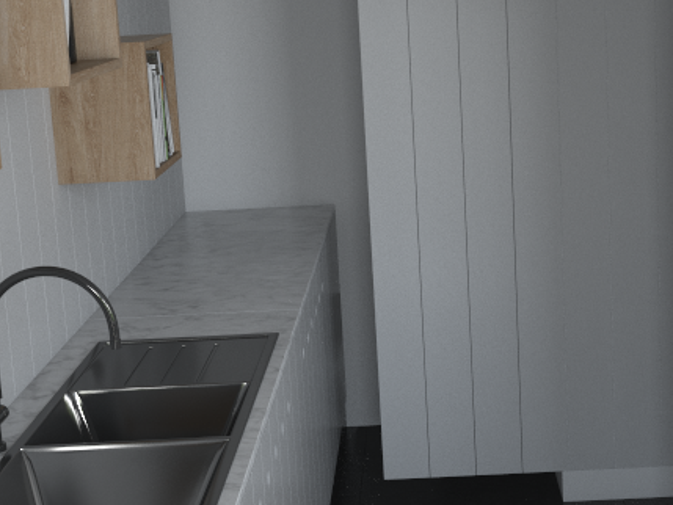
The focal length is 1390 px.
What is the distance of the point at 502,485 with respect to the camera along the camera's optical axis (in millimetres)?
4751

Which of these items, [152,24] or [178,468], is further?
[152,24]

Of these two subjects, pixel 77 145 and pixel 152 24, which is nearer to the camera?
pixel 77 145

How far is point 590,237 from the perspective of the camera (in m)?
4.38

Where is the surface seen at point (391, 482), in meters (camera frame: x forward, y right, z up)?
(4.86, 0.20, -0.80)

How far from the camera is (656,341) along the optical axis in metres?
4.44

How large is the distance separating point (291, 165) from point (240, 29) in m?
0.54

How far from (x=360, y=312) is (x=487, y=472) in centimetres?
103

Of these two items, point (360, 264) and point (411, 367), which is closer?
point (411, 367)

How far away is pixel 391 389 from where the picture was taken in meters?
4.52

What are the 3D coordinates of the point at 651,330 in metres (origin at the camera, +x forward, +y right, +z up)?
(4.43, 1.02, -0.25)

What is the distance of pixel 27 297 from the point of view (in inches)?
126

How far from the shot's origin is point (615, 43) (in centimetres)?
425

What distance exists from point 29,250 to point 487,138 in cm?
165

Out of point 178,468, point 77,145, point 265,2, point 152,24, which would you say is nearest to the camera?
point 178,468

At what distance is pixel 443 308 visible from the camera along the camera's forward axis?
4456 mm

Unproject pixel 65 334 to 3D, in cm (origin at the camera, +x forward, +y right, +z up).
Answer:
(351, -68, -21)

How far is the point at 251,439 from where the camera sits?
2.71 metres

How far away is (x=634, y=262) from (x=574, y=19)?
0.80 metres

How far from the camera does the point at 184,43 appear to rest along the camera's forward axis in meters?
5.19

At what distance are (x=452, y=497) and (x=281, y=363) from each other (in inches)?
65.0

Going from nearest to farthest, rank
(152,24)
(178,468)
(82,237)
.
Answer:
(178,468), (82,237), (152,24)

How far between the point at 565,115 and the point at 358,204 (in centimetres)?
119
